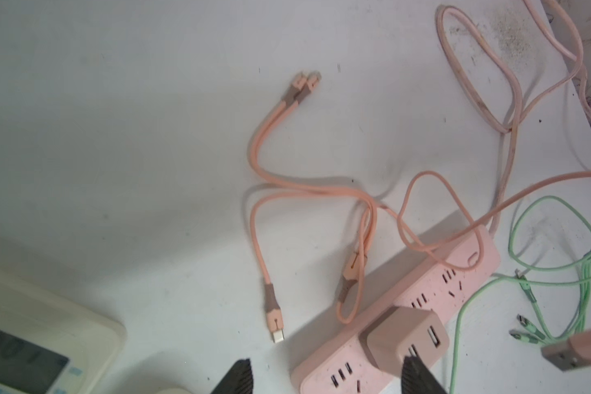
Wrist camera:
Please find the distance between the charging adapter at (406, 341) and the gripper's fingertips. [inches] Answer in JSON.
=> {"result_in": 3.6}
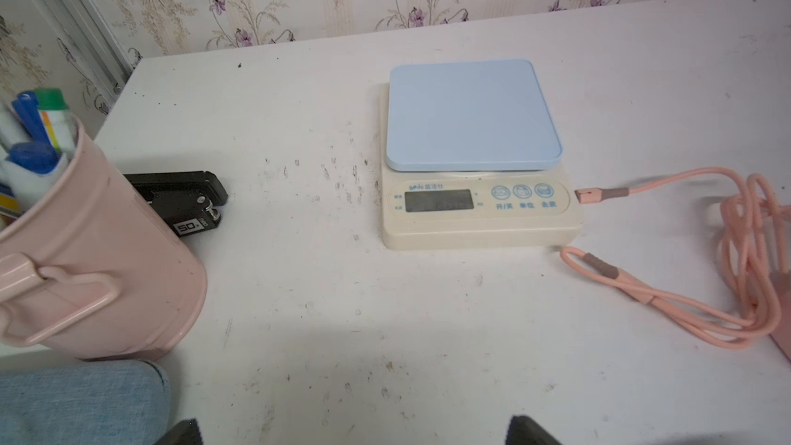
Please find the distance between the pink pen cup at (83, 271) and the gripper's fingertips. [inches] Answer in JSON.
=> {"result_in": 5.3}
